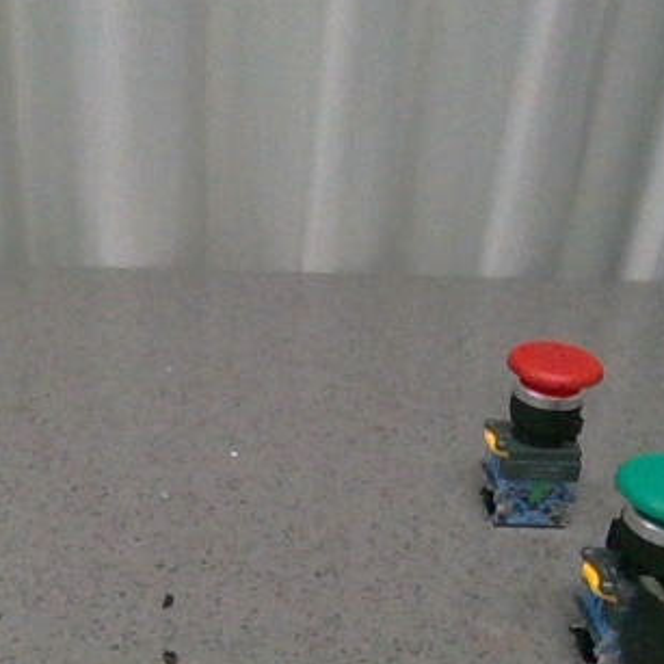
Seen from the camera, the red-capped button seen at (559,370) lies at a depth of 35.0 cm.
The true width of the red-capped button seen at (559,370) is 3.8 cm.
